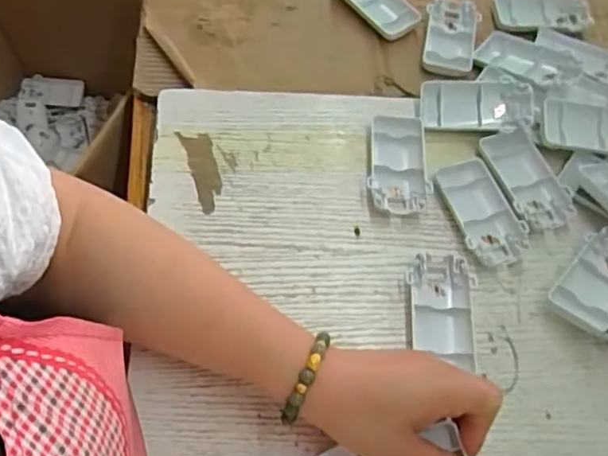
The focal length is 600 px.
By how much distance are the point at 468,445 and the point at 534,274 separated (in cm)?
15.8

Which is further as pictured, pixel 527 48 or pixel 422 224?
pixel 527 48

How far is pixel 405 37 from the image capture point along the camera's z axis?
578 mm

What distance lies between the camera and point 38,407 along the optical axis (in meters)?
0.24

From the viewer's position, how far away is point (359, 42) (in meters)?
0.58

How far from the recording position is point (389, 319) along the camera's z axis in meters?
0.45

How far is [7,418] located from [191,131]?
0.32 meters

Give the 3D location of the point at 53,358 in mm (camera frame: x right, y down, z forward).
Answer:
(-110, 57, 264)

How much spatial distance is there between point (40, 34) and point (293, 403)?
2.411ft

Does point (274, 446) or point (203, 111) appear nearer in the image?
point (274, 446)

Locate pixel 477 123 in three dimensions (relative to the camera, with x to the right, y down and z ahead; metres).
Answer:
(0.151, -0.091, 0.531)

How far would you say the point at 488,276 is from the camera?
46.7 centimetres

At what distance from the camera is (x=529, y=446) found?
410 millimetres

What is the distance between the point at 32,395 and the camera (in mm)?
243

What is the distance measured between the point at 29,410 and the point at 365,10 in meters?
0.49

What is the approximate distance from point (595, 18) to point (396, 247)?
0.33 m

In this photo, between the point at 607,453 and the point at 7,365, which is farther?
the point at 607,453

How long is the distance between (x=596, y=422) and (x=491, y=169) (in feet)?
0.68

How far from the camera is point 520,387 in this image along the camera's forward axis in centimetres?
42.7

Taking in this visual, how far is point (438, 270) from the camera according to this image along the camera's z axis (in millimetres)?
466

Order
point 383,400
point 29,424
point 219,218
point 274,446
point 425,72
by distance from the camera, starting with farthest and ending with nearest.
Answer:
point 425,72
point 219,218
point 274,446
point 383,400
point 29,424

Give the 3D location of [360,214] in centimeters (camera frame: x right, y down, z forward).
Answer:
(4.6, -1.1, 48.5)

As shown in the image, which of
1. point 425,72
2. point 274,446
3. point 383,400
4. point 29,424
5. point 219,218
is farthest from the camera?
point 425,72
